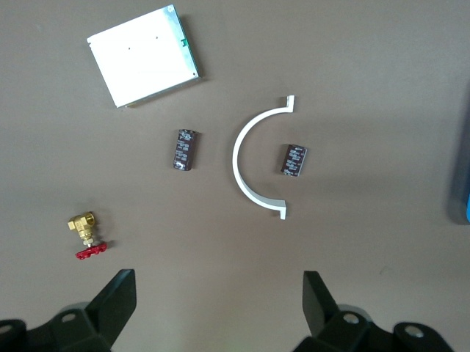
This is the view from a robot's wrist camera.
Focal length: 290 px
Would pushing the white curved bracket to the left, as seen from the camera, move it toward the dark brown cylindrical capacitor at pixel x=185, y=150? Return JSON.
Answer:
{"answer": "yes"}
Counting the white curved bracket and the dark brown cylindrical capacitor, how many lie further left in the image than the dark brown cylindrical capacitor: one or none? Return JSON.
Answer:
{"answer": "none"}
